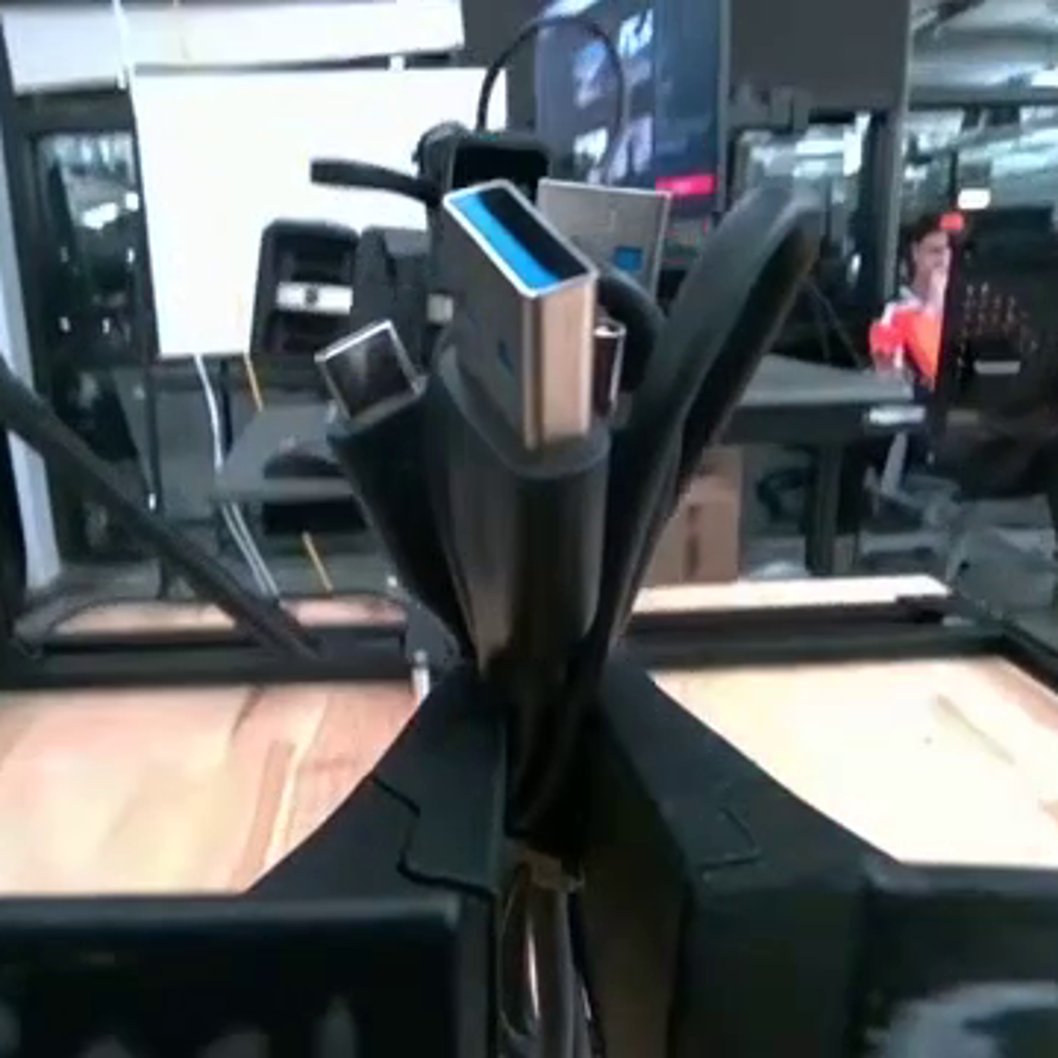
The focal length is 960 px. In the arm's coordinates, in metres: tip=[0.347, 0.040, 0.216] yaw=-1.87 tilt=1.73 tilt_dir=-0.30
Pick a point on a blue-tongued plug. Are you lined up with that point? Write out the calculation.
Blue-tongued plug: pixel (527, 280)
Spot straight below the gripper: below the image
Offset right in the image ≈ -0.003 m
Offset up in the image ≈ -0.025 m, ignoring height (the point only appears above the landing spot because of the viewpoint)
Image right, in the arm's axes = (cos(yaw), sin(yaw)) = (cos(-1.87), sin(-1.87)) = (-0.295, -0.956)
Image up, in the arm's axes = (-sin(yaw), cos(yaw)) = (0.956, -0.295)
Move = offset right × image right + offset up × image up = -0.003 × (-0.295, -0.956) + (-0.025) × (0.956, -0.295) = (-0.023, 0.010) m
Target = tip + move = (0.347, 0.040) + (-0.023, 0.010) = (0.324, 0.050) m
Distance to move = √((-0.023)² + 0.010²) = 0.025 m
Lined up (within 0.02 m)? 0.025 ≥ 0.02, so no
